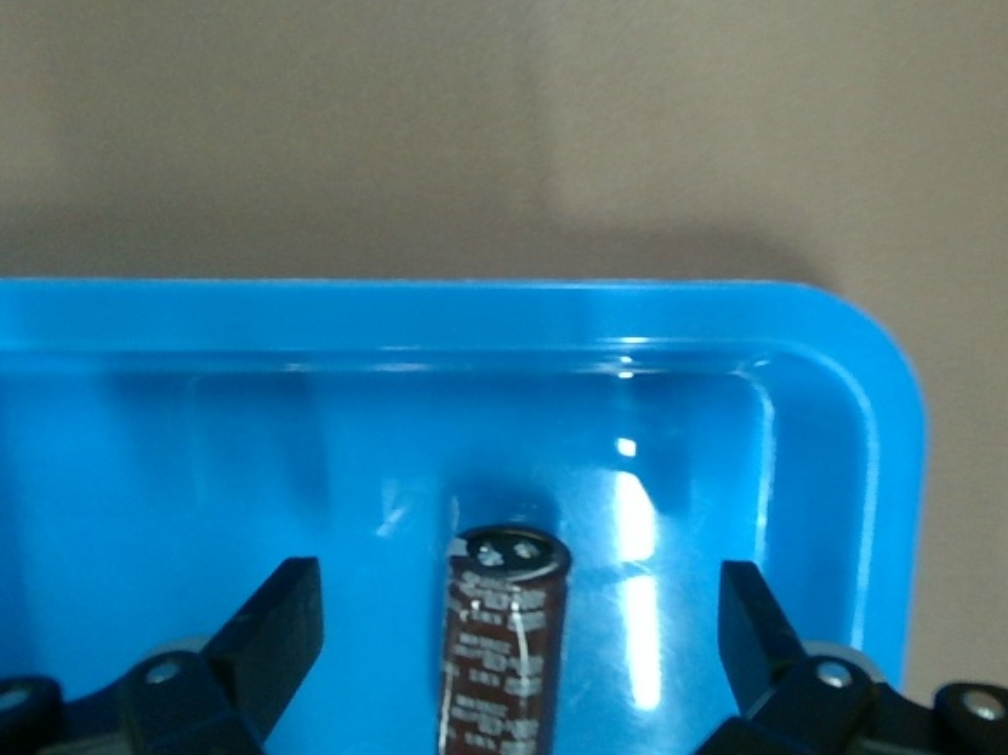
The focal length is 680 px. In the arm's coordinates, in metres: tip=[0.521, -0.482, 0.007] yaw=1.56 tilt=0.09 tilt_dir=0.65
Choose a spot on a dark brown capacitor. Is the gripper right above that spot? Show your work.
Dark brown capacitor: at (505, 635)
Where the gripper would land: (520, 599)
Error right in the image ≈ -0.003 m
Error up in the image ≈ 0.000 m
Image right, in the arm's axes = (cos(yaw), sin(yaw)) = (cos(1.56), sin(1.56)) = (0.011, 1.000)
Image up, in the arm's axes = (-sin(yaw), cos(yaw)) = (-1.000, 0.011)
Move = error right · image right + error up · image up = -0.003 · (0.011, 1.000) + 0.000 · (-1.000, 0.011) = (0.000, -0.003) m
New position = tip + move = (0.521, -0.482) + (0.000, -0.003) = (0.521, -0.485) m
Length of the move = √(0.000² + (-0.003)²) = 0.003 m
Lined up (within 0.02 m)? 0.003 < 0.02, so yes
